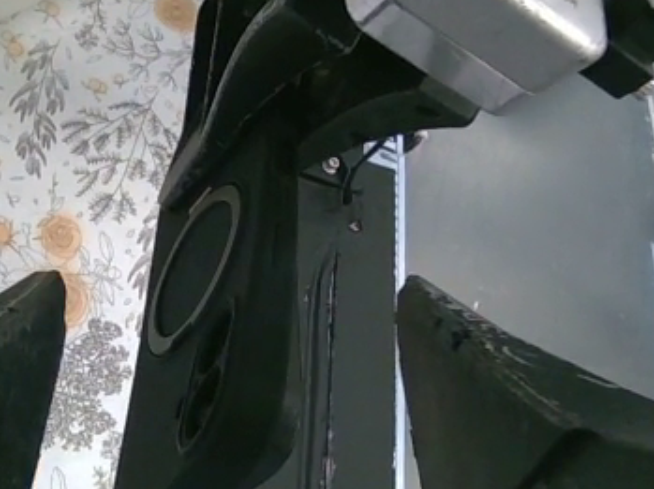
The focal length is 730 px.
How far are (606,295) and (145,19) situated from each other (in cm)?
51.2

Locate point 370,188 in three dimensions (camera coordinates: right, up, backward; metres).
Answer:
(0.035, 0.048, -0.621)

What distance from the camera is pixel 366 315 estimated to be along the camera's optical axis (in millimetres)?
576

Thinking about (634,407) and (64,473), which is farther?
(64,473)

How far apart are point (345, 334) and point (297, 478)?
113 mm

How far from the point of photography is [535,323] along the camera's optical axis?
0.683 metres

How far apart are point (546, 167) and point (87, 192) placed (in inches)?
19.14

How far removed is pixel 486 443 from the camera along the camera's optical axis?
9.9 cm

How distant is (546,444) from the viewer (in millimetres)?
81

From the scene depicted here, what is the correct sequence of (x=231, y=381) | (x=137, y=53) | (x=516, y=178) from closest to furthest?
1. (x=231, y=381)
2. (x=137, y=53)
3. (x=516, y=178)

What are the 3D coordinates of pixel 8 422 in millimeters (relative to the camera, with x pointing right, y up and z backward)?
(-48, -27, -107)

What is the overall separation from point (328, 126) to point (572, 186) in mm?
620

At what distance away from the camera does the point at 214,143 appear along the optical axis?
230 millimetres

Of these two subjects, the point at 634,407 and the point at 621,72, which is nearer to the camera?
the point at 634,407

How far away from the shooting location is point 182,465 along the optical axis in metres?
0.165

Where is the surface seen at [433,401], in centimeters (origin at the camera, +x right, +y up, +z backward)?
(1.7, -2.5, -12.3)

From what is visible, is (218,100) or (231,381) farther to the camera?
(218,100)

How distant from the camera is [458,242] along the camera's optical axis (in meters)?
0.662

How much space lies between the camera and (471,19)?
0.126m

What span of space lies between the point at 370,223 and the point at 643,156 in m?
0.440

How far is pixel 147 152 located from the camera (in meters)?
0.514

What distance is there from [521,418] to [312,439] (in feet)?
1.455

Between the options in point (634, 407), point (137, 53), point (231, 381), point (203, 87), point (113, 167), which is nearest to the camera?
point (634, 407)
